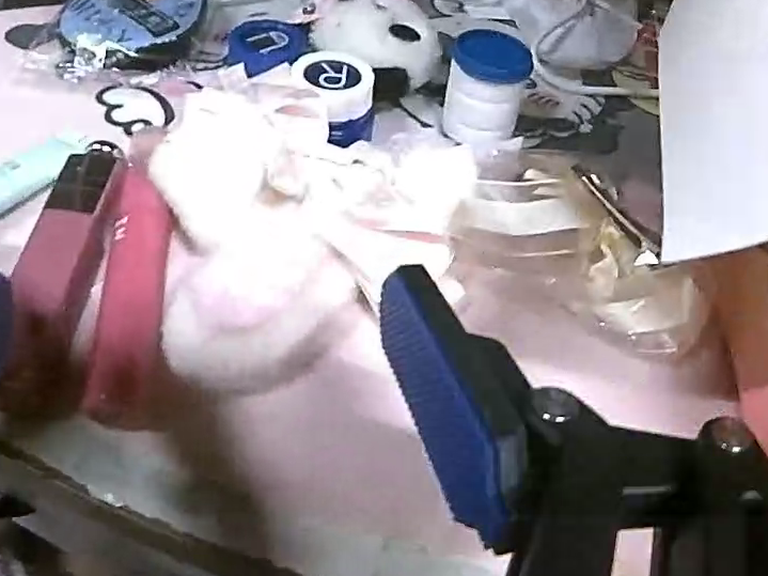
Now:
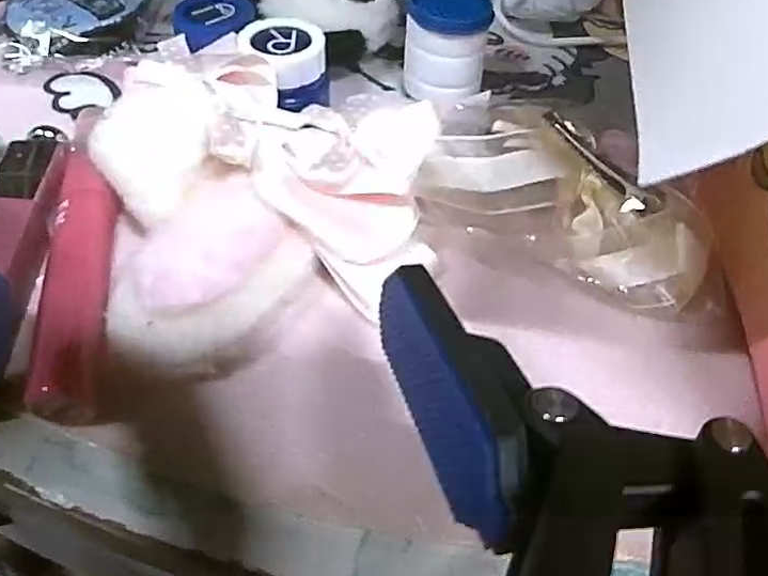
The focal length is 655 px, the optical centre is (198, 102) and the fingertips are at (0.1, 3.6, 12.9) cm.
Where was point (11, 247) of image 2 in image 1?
[71, 258]
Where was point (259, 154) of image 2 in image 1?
[310, 187]
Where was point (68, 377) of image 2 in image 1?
[124, 385]
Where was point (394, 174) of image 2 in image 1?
[433, 214]
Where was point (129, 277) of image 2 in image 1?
[184, 295]
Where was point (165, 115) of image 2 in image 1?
[226, 145]
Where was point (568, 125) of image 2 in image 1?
[594, 177]
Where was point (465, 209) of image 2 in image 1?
[494, 251]
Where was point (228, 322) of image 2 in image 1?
[272, 342]
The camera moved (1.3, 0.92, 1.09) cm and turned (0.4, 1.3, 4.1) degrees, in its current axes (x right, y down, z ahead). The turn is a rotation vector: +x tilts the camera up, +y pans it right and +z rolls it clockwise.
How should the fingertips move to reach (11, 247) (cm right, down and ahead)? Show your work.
Match in image 1: (71, 258)
Lens distortion: too large to triangulate
Estimated depth ≈ 16.2 cm
Right of the camera ≈ -4.9 cm
Down from the camera ≈ 3.7 cm
From the fingertips = (right, down, depth) − fingertips = (-4.9, 3.7, 16.2) − (0.1, 3.6, 12.9) = (-5.0, 0.1, 3.3) cm
Between the fingers? no
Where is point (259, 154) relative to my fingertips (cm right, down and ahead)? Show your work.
Match in image 1: (310, 187)
Lens distortion: small
Corrected for the turn = (310, 187) rotated by (-0.4, -1.3, -4.1) degrees = (301, 184)
Disparity in x = 301 − 259 = 42 px
Pixels from centre = 301 − 198 = 103 px
Depth = (focal length × move right − pixels from centre × move ahead) / disparity = (655 × 1.3 − 103 × 1.09) / 42 = (851.5 − 112.27) / 42 = 739.23 / 42 = 17.6 cm
Right of the camera = (x − centre x) × depth / focal length = (259 − 198) × 17.6 / 655 = 1.6 cm
Down from the camera = (y − centre y) × depth / focal length = (154 − 102) × 17.6 / 655 = 1.4 cm
From the fingertips = (right, down, depth) − fingertips = (1.6, 1.4, 17.6) − (0.1, 3.6, 12.9) = (1.5, -2.2, 4.7) cm
Between the fingers? no
